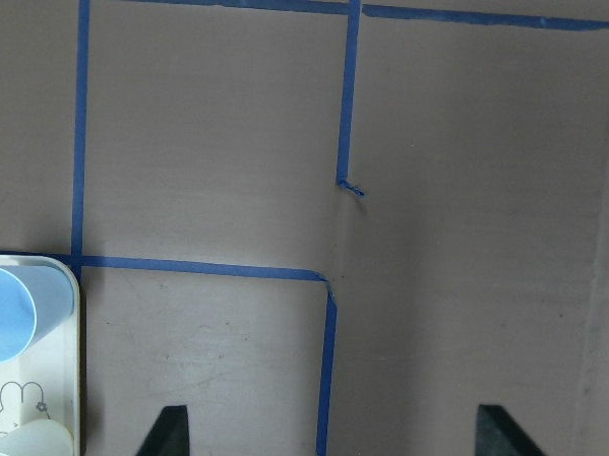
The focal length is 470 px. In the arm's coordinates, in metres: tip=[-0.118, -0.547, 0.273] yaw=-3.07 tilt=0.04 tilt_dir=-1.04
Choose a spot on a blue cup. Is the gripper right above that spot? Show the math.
Blue cup: at (4, 314)
Spot straight below the gripper: (319, 286)
Gap right in the image ≈ -0.282 m
Gap up in the image ≈ -0.020 m
Image right, in the arm's axes = (cos(yaw), sin(yaw)) = (cos(-3.07), sin(-3.07)) = (-0.997, -0.072)
Image up, in the arm's axes = (-sin(yaw), cos(yaw)) = (0.072, -0.997)
Move = gap right * image right + gap up * image up = -0.282 * (-0.997, -0.072) + (-0.020) * (0.072, -0.997) = (0.280, 0.040) m
Target = tip + move = (-0.118, -0.547) + (0.280, 0.040) = (0.162, -0.507) m
Length of the move = sqrt(0.280^2 + 0.040^2) = 0.283 m
Lined up (within 0.02 m)? 0.283 >= 0.02, so no
